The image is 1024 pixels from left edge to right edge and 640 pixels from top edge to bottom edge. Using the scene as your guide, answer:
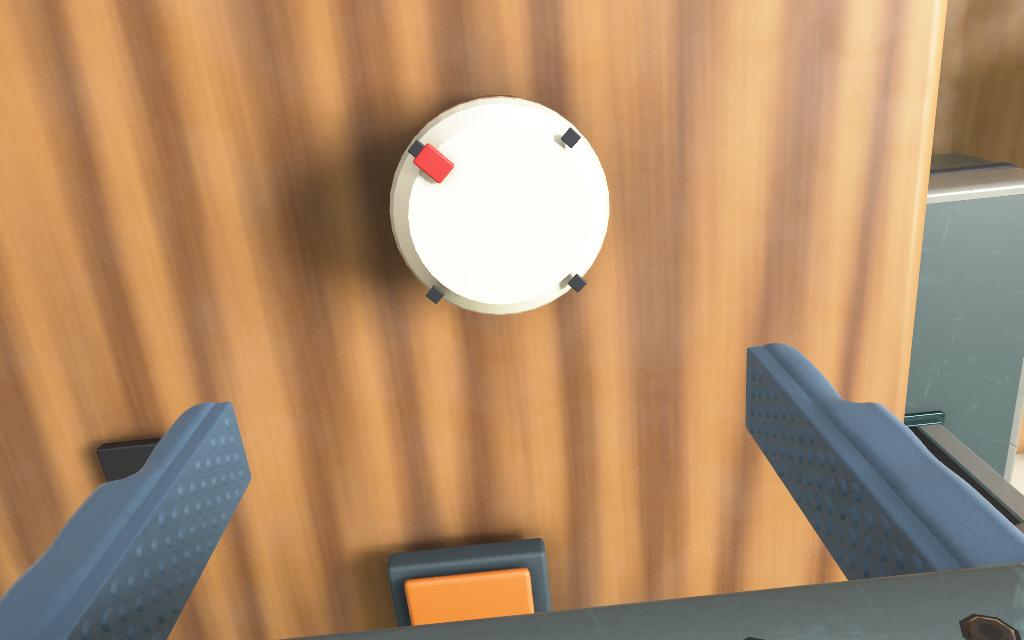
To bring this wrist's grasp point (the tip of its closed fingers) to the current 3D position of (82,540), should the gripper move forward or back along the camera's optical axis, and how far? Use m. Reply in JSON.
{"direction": "back", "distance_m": 0.048}

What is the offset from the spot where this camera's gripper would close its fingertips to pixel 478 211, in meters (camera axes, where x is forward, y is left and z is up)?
(0.143, 0.010, 0.065)

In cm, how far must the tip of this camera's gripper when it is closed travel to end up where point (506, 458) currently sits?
26.3

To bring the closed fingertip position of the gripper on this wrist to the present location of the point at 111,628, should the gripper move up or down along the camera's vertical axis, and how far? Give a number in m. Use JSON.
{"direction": "down", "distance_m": 0.023}

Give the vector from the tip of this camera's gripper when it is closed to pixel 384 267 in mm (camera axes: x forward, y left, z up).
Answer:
(214, 61, 47)

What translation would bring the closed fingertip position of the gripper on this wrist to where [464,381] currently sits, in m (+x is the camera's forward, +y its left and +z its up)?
(0.239, 0.022, -0.013)

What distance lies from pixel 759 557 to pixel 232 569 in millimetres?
317

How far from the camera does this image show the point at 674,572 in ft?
1.483

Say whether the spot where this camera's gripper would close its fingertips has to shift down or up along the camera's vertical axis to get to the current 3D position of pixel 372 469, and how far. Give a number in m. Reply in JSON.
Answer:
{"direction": "down", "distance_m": 0.064}

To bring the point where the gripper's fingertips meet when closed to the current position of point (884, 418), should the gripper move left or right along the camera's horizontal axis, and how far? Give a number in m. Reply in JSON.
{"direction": "right", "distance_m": 0.067}

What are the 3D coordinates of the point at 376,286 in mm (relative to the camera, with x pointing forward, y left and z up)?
(380, 70, 17)

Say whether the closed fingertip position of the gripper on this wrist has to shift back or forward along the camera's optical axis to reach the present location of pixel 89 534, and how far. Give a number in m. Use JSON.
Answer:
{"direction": "back", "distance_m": 0.046}

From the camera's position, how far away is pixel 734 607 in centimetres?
7.2

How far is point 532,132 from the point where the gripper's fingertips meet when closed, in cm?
16.3

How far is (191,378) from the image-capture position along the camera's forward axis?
0.395m

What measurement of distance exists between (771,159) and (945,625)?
12.87 inches

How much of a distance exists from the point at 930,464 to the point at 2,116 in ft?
1.304

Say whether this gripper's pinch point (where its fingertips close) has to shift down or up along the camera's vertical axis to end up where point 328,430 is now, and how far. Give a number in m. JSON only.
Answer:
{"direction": "down", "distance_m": 0.041}

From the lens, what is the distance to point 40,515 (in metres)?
0.423

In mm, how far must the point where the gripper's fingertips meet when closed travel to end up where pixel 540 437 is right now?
257
